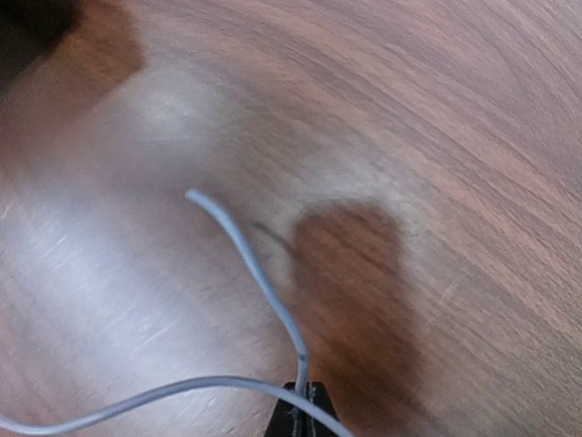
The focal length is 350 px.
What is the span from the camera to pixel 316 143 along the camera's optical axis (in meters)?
0.113

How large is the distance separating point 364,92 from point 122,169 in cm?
9.6

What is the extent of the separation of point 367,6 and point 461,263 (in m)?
0.103

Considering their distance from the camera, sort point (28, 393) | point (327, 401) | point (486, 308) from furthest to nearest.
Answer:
1. point (28, 393)
2. point (486, 308)
3. point (327, 401)

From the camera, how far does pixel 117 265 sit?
12.0 cm

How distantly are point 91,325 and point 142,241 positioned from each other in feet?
0.144

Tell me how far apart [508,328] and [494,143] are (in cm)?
6.4

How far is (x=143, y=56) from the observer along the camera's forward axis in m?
0.129

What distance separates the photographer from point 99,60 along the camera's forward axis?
0.133m

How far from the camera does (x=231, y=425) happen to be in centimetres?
10.8

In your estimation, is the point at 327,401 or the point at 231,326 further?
the point at 231,326

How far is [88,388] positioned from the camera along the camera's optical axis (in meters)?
0.118

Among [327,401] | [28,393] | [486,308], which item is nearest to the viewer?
[327,401]

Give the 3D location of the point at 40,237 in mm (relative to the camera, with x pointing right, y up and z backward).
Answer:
(-114, -9, -128)

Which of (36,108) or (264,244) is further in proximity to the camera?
(36,108)

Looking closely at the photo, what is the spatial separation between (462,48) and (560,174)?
0.060m

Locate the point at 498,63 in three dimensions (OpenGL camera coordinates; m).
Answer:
(0.079, 0.059, -0.106)

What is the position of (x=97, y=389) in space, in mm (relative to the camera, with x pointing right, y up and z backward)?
(-82, -72, -117)

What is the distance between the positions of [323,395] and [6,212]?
0.554 feet

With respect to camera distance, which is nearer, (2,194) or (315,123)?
(315,123)

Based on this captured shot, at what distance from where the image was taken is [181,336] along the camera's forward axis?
0.374 ft

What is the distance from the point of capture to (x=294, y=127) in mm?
115

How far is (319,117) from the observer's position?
0.114 metres
